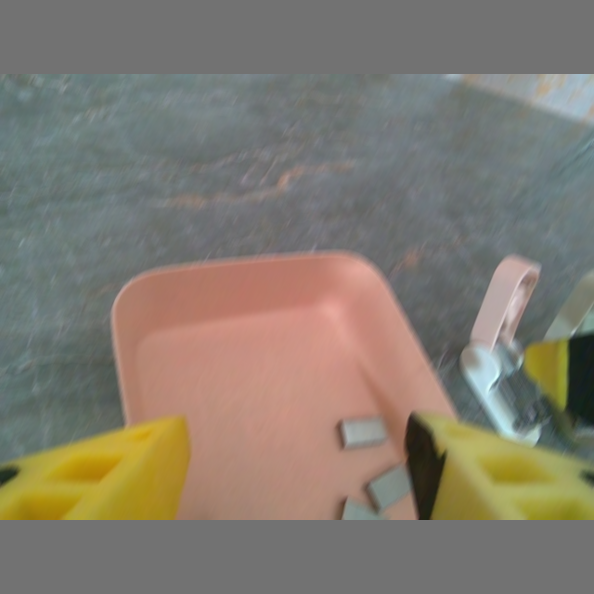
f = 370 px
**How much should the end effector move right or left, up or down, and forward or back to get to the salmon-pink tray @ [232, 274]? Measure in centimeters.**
3.1cm left; 0.7cm up; 9.0cm forward

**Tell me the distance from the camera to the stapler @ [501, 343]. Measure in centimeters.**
22.8cm

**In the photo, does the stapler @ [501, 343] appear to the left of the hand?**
No

